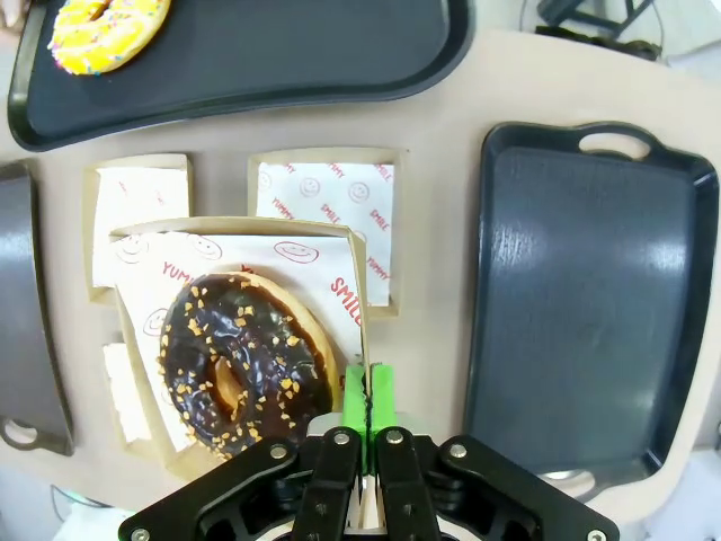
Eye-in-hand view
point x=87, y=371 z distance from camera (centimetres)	41
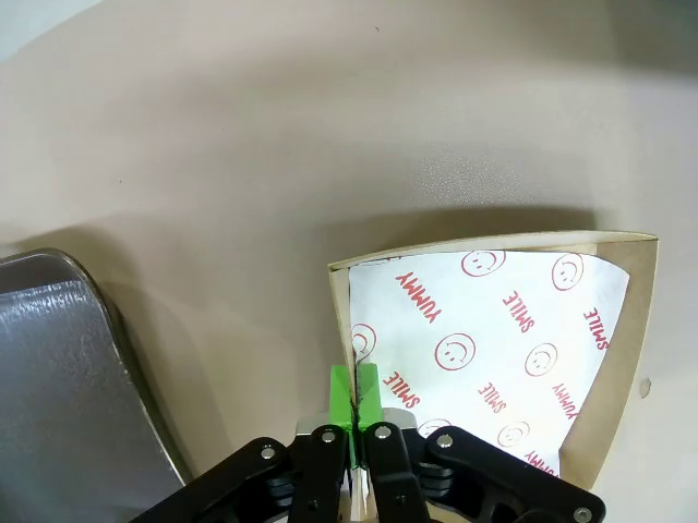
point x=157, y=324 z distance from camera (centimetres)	16
